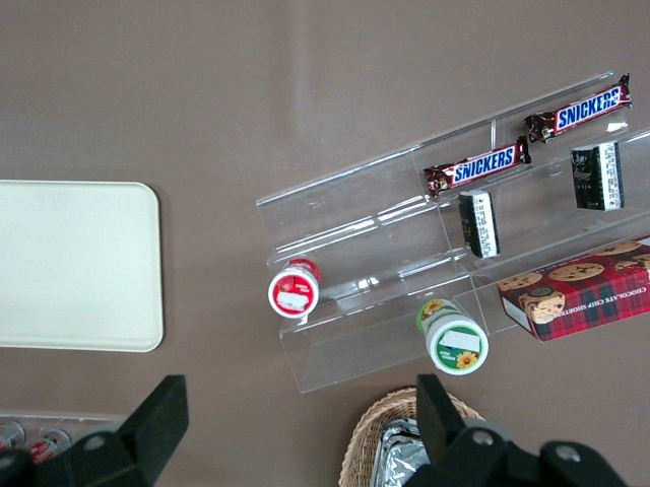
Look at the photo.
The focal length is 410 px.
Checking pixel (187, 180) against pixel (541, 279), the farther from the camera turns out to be pixel (187, 180).
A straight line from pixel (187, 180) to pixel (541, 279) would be 462 millimeters long.
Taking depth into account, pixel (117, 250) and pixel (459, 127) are 513 millimeters apart.
